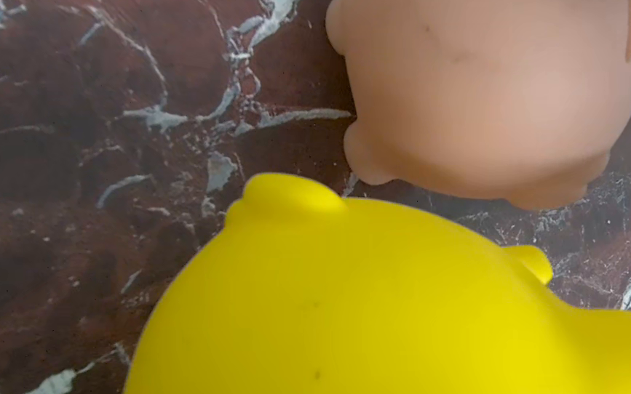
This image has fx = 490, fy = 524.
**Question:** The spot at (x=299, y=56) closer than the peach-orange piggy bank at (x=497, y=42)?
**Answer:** Nope.

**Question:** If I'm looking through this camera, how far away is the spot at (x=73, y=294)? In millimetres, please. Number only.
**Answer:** 148

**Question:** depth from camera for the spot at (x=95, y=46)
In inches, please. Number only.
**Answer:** 6.4

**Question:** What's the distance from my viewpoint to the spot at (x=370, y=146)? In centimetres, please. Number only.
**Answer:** 19.1

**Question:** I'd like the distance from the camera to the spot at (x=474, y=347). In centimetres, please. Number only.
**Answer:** 7.2

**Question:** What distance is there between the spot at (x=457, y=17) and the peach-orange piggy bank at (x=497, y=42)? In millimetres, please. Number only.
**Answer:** 13

